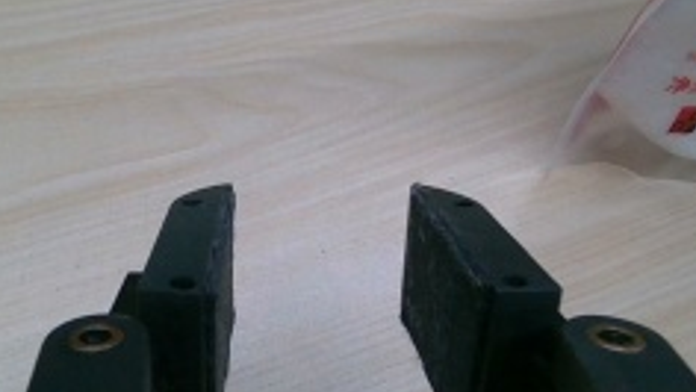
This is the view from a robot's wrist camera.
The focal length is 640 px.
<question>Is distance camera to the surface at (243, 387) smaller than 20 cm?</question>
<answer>Yes.</answer>
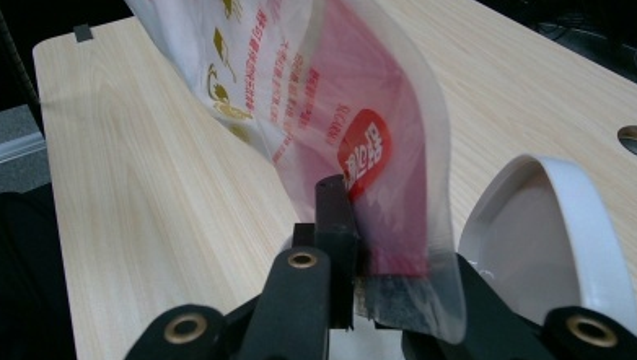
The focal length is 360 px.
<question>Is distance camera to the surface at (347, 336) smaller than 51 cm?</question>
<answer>Yes.</answer>
